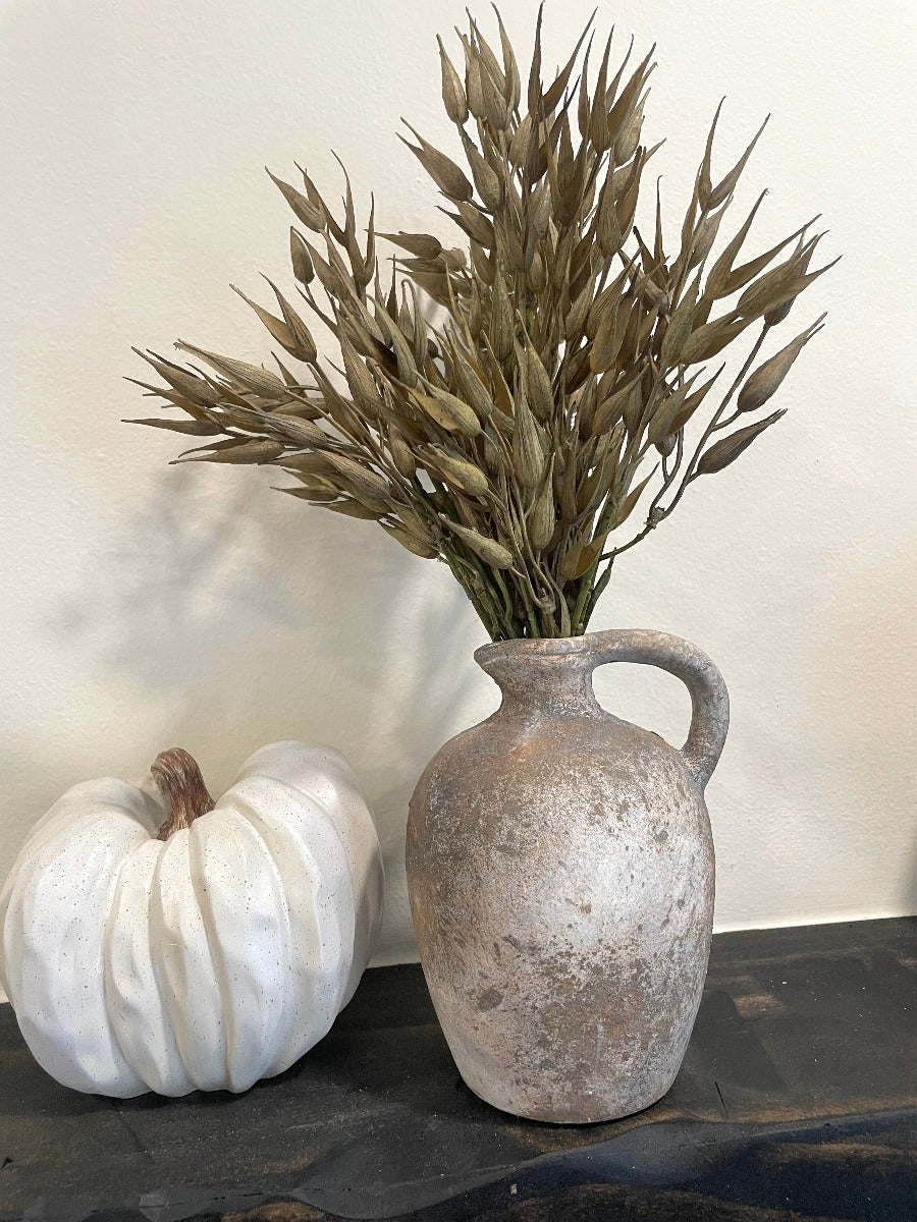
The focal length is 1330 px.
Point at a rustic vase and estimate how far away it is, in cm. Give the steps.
Pixel: (569, 882)
Edge pixels: (554, 1120), (587, 636)
Size in the image = sqrt((587 - 554)^2 + (1120 - 636)^2) = 485 px
True size: about 24.4 cm
Depth = focal length * true size / size in the image = 1330 * 24.4 / 485 = 66.9 cm
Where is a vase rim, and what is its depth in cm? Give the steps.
Pixel: (534, 648)
Edge pixels: (475, 653), (594, 642)
Size in the image = sqrt((594 - 475)^2 + (653 - 642)^2) = 120 px
True size: about 6.3 cm
Depth = focal length * true size / size in the image = 1330 * 6.3 / 120 = 69.8 cm
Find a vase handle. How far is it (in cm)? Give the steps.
Pixel: (692, 678)
Edge pixels: (632, 628), (722, 745)
Size in the image = sqrt((722 - 632)^2 + (745 - 628)^2) = 148 px
True size: about 8.1 cm
Depth = focal length * true size / size in the image = 1330 * 8.1 / 148 = 72.8 cm
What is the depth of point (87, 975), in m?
0.69
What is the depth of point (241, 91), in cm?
86.7
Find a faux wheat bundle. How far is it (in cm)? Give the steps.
Pixel: (509, 344)
Edge pixels: (289, 491), (759, 134)
Size in the image = sqrt((759 - 289)^2 + (491 - 134)^2) = 590 px
True size: about 31.0 cm
Depth = focal length * true size / size in the image = 1330 * 31.0 / 590 = 69.9 cm
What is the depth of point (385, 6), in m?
0.87
